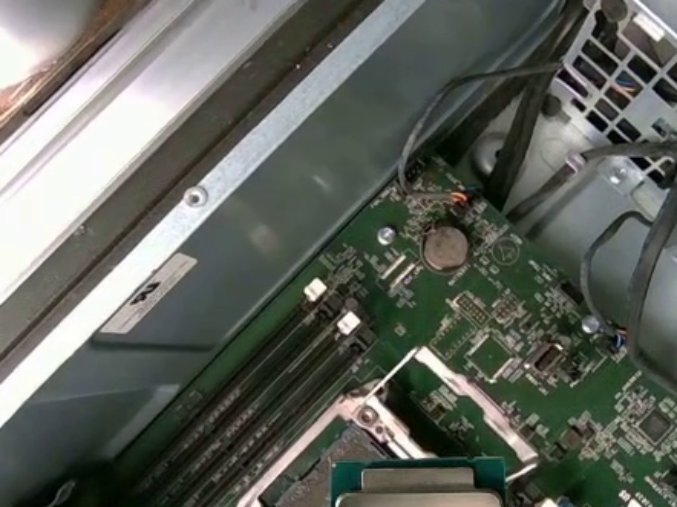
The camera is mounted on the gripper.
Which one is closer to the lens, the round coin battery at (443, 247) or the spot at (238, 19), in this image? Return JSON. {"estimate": "round coin battery at (443, 247)"}
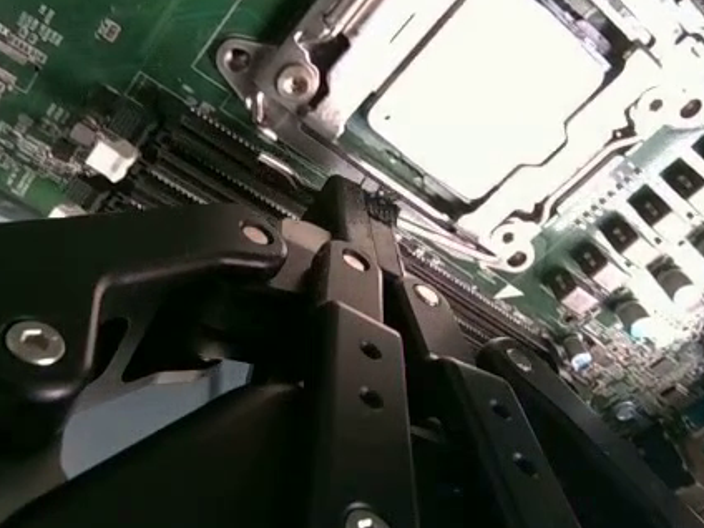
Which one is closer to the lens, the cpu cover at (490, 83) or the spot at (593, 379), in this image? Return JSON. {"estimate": "cpu cover at (490, 83)"}
